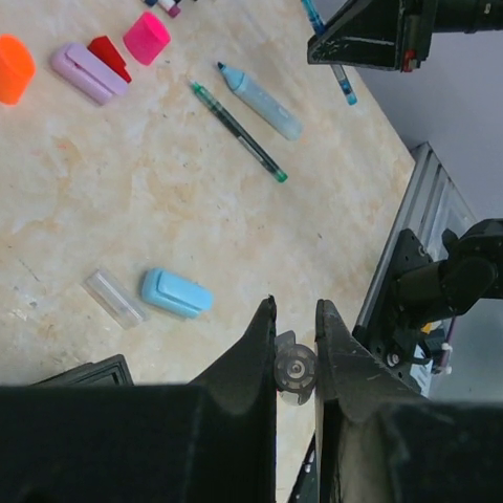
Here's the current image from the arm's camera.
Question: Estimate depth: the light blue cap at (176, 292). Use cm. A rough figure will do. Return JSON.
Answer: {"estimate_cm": 29}

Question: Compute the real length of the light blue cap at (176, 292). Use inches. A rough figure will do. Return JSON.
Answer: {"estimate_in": 2}

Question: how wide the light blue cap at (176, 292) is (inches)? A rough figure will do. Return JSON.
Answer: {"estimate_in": 1}

